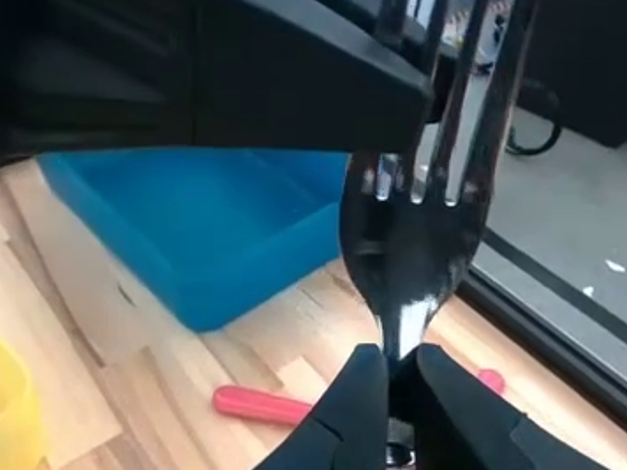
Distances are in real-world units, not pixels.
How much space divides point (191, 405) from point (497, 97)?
12.38 inches

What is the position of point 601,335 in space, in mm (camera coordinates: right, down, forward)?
(799, 278, 1517)

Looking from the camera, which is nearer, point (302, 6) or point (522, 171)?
point (302, 6)

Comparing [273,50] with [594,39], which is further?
[594,39]

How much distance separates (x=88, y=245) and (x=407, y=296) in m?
0.412

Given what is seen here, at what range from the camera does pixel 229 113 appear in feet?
0.305

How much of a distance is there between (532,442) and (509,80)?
0.053 metres

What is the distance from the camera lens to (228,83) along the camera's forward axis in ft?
0.295

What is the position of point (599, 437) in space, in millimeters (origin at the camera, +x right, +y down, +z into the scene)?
(185, 131, 349)

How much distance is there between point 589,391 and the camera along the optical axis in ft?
1.208

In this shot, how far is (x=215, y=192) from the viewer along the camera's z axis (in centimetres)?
51.8

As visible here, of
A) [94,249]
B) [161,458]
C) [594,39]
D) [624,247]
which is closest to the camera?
[161,458]

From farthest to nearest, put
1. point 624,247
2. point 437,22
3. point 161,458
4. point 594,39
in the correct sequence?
point 594,39 → point 624,247 → point 161,458 → point 437,22

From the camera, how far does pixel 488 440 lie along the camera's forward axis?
6.5 cm

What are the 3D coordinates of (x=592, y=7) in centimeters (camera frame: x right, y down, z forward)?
(99.5, -80.7, 200.8)

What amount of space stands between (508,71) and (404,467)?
67mm

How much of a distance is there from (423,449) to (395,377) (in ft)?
0.048

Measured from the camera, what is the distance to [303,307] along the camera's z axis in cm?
42.3

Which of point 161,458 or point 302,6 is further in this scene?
point 161,458

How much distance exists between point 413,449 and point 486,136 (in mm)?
53

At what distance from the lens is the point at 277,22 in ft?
0.271

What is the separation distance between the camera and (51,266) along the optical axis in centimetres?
44.2

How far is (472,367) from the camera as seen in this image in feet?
1.272
